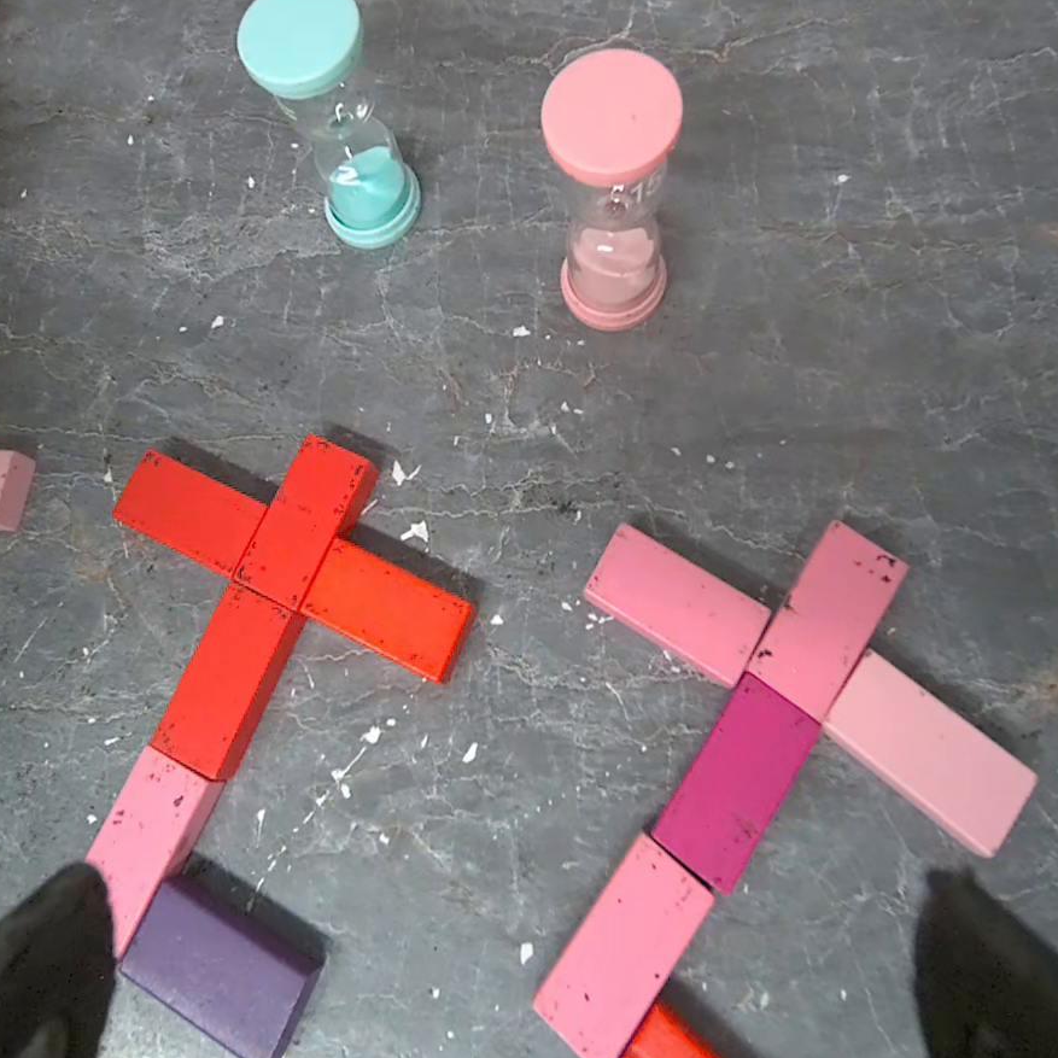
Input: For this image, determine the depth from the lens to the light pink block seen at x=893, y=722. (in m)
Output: Around 0.264 meters
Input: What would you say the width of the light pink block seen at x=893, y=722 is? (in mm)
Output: Around 30 millimeters
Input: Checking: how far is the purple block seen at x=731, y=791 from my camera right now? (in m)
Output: Around 0.264 meters
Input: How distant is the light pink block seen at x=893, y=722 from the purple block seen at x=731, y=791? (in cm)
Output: Around 5.7 centimeters
